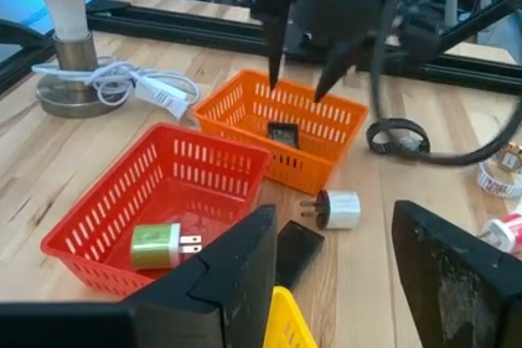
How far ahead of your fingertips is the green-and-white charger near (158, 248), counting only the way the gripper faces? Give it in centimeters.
15.6 centimeters
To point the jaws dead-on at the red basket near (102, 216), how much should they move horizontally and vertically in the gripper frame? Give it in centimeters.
left: 16.4 centimeters and down: 9.5 centimeters
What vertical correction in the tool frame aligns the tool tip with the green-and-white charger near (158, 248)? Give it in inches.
down: 4.4 inches
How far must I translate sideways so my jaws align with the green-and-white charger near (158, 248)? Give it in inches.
left: 4.6 inches
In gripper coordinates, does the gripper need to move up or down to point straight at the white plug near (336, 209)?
down
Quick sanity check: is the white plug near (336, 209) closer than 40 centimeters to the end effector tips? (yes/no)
yes
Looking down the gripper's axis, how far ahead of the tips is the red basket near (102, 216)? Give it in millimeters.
173 millimeters
